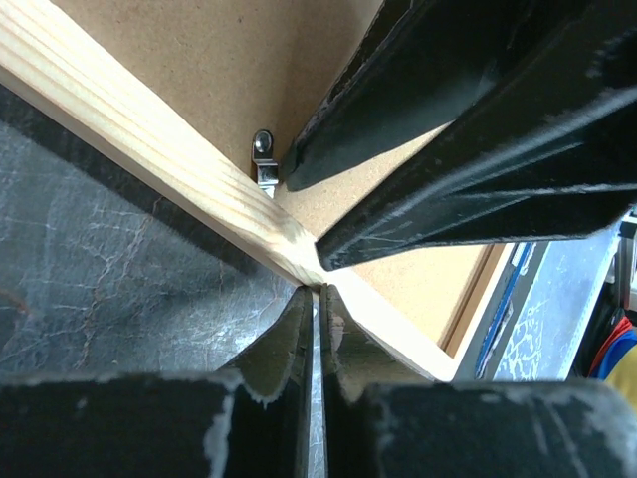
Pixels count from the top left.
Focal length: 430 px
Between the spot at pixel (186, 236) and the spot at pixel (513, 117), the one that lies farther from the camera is the spot at pixel (186, 236).
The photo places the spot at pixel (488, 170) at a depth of 9.1 cm.
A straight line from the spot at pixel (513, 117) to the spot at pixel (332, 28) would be 7.9 cm long.
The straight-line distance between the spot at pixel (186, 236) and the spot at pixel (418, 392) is 10.6 cm.
